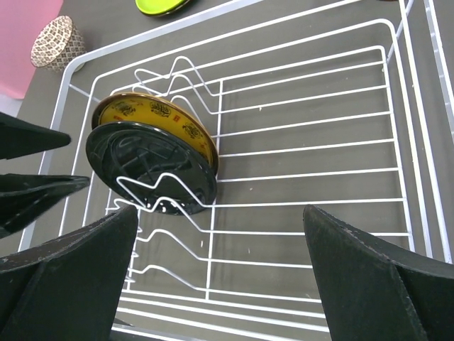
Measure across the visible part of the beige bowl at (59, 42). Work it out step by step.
Physical span ≈ 11.0 cm
Opposite edges: (33, 65), (77, 29)
Span in pixels = √((77 − 33)² + (65 − 29)²) = 57 px
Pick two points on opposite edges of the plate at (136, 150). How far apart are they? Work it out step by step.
Physical span ≈ 14.4 cm
Opposite edges: (86, 141), (216, 193)
Span in pixels = √((216 − 86)² + (193 − 141)²) = 140 px
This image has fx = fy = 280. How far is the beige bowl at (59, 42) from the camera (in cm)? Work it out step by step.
Depth = focal length × physical span ÷ span in pixels = 280 × 11.0 ÷ 57 = 54.0 cm
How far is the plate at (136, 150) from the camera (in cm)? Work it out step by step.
Depth = focal length × physical span ÷ span in pixels = 280 × 14.4 ÷ 140 = 28.8 cm
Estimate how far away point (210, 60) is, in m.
0.42
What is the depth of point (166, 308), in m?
0.33
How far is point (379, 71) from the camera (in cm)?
30.6
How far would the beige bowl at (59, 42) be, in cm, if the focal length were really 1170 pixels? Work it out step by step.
Depth = focal length × physical span ÷ span in pixels = 1170 × 11.0 ÷ 57 = 225.8 cm
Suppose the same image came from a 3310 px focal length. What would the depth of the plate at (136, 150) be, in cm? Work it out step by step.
Depth = focal length × physical span ÷ span in pixels = 3310 × 14.4 ÷ 140 = 340.5 cm
